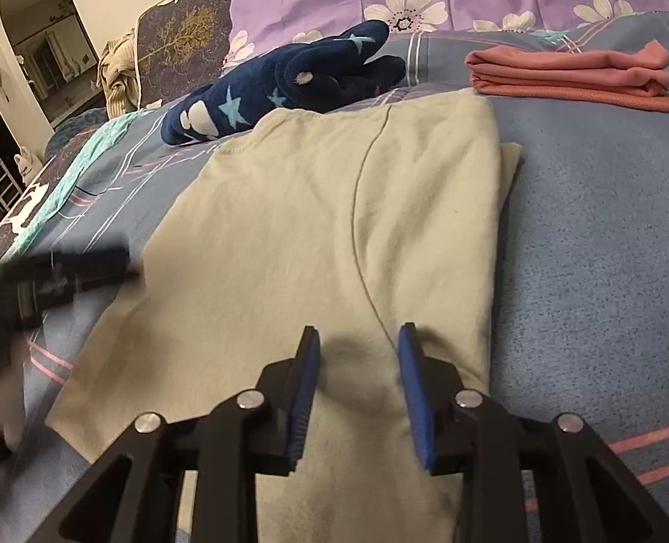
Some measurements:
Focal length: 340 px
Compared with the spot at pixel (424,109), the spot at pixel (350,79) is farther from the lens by 14 centimeters.
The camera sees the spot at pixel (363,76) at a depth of 36 centimeters.
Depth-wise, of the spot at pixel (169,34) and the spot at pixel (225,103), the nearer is the spot at pixel (225,103).
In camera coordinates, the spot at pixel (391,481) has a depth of 9 centimeters.
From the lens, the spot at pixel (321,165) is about 22 centimeters away.
